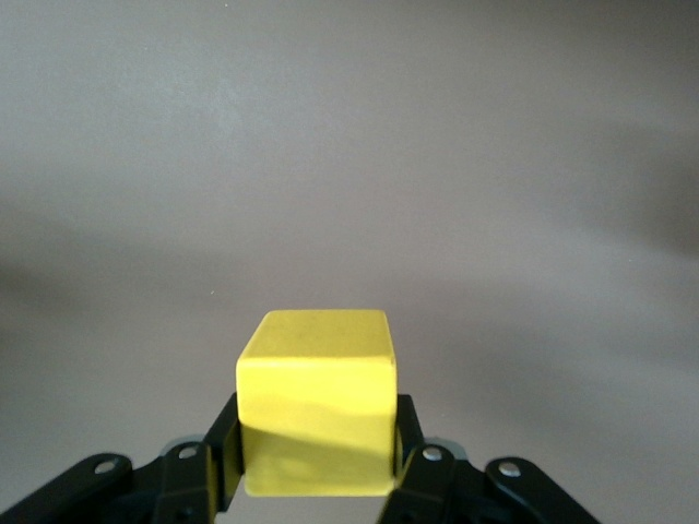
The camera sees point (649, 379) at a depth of 385 mm.
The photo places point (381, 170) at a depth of 371 mm.
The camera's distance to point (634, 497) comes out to 405 mm.
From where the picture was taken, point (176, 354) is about 414 mm away.
